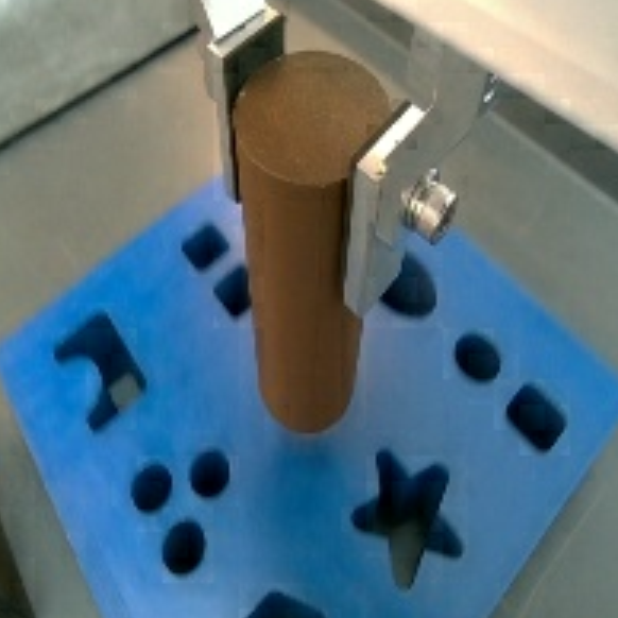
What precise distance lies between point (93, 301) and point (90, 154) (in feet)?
0.551

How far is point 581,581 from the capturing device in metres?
0.247

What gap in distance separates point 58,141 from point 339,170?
364mm

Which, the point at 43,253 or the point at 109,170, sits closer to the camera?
the point at 43,253

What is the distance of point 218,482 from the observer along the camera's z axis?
236 mm

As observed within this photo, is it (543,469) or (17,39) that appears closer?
(543,469)

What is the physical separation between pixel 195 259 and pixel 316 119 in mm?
184

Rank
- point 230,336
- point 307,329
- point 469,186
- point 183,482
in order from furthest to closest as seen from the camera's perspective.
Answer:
point 469,186, point 230,336, point 183,482, point 307,329

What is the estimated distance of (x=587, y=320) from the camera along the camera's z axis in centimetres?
31.7

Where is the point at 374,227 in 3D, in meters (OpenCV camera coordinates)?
(0.015, -0.014, 0.115)

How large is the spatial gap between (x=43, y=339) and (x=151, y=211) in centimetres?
13.0

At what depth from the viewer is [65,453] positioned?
223mm

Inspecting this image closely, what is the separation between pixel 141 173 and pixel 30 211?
0.282 feet

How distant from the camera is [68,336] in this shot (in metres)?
0.254

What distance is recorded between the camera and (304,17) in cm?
47.3

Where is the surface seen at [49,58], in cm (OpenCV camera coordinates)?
(-22.0, -15.9, 41.0)

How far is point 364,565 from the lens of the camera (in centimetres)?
20.1

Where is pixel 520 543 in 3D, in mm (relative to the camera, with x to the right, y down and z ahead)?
(86, 72, 205)

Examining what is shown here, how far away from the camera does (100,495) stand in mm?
213

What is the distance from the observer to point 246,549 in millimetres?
203

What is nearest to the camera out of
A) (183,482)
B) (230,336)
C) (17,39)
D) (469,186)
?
(183,482)

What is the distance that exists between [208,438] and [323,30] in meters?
0.339

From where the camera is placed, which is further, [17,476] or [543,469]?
[17,476]
